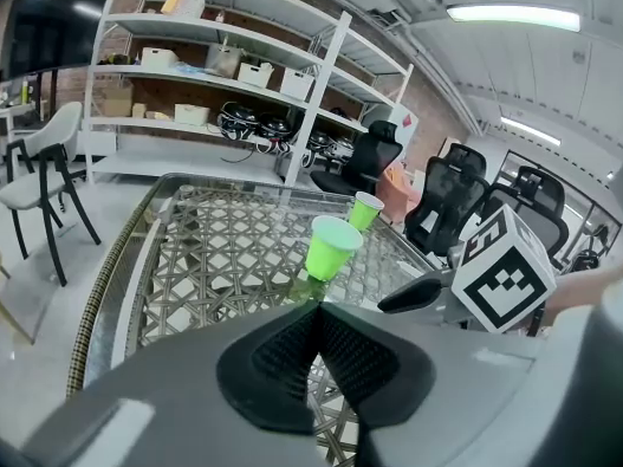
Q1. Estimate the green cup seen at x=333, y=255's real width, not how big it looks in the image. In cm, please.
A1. 5.8 cm

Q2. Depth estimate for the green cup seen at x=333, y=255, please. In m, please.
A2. 0.223 m

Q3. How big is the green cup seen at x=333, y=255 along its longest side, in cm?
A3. 9.0 cm

